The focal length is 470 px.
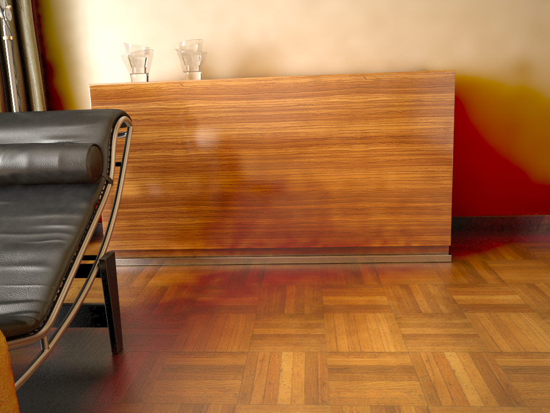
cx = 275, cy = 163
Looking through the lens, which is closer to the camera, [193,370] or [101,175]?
[193,370]

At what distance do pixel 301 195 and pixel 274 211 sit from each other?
0.15m

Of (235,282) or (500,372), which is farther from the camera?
(235,282)

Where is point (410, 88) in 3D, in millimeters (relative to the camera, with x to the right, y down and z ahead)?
(604, -336, 2122)

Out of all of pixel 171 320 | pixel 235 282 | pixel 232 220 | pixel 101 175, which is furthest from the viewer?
pixel 232 220

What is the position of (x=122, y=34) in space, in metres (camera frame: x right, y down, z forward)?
(-0.84, -0.71, 2.60)

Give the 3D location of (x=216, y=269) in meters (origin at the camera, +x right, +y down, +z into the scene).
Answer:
(-0.28, 0.51, 2.28)

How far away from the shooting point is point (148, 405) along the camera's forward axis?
1.32 m

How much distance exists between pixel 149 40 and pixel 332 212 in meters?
1.37

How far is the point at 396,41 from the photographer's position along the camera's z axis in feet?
8.24

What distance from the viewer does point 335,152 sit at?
7.19ft

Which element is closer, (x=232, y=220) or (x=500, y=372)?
(x=500, y=372)

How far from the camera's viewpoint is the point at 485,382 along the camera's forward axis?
1.37 m

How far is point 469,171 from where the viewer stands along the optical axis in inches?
103

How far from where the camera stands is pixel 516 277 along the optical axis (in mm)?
2063

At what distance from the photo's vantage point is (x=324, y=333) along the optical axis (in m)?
1.67

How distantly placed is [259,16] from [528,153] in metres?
1.63

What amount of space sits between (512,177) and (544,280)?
0.74 meters

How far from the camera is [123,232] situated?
233 cm

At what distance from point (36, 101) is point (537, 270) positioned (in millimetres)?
2558

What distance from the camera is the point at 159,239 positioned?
7.61 ft

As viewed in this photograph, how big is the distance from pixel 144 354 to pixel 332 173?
1113 millimetres

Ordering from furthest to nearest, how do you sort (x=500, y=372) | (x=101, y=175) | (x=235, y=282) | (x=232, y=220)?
1. (x=232, y=220)
2. (x=235, y=282)
3. (x=101, y=175)
4. (x=500, y=372)
